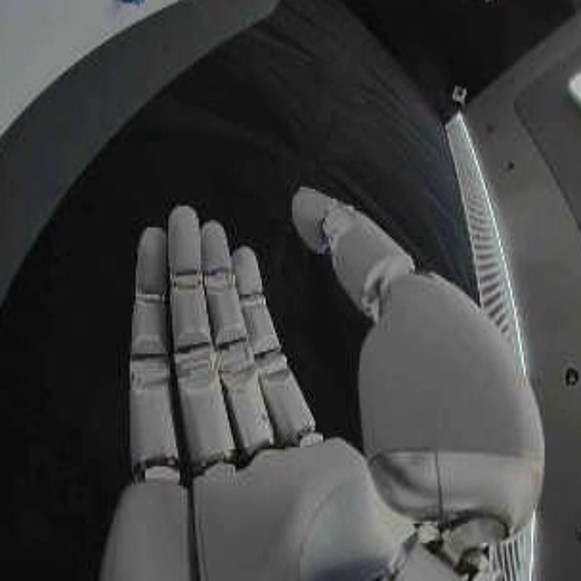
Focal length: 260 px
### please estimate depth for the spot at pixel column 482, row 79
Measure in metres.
2.07

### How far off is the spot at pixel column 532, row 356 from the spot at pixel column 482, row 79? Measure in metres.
2.64

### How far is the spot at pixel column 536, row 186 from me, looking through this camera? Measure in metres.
1.37

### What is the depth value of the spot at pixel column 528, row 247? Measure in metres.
1.35

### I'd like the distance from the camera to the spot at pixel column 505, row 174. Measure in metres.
1.69

